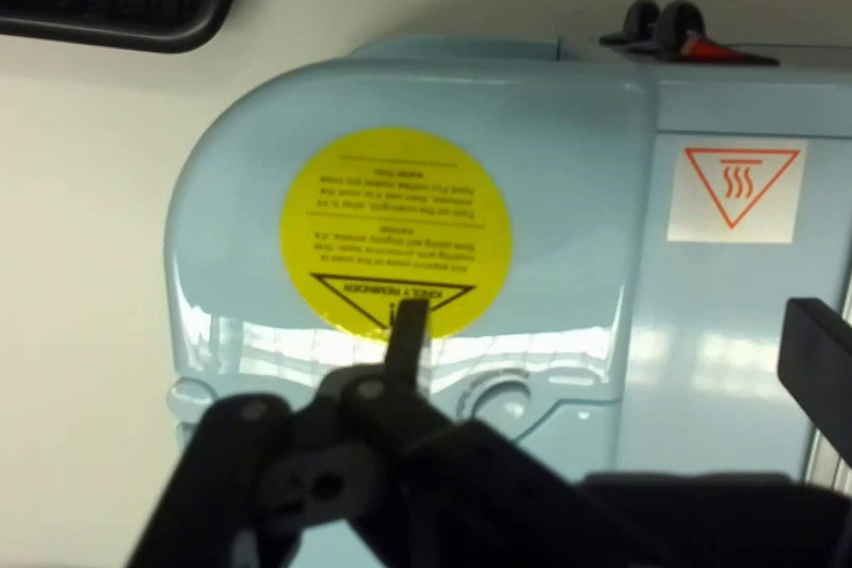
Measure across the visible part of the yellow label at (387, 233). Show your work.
Actual size ≈ 6.9 cm
Edge pixels: (279, 239), (510, 228)
Size in pixels = sqrt((510 - 279)^2 + (239 - 228)^2) = 231 px
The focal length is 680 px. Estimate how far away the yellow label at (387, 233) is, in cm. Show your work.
Depth = focal length * actual size / size in pixels = 680 * 6.9 / 231 = 20.3 cm
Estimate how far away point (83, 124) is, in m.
0.403
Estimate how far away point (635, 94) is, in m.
0.183
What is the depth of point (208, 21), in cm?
36.2
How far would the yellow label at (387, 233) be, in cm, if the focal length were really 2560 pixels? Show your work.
Depth = focal length * actual size / size in pixels = 2560 * 6.9 / 231 = 76.5 cm
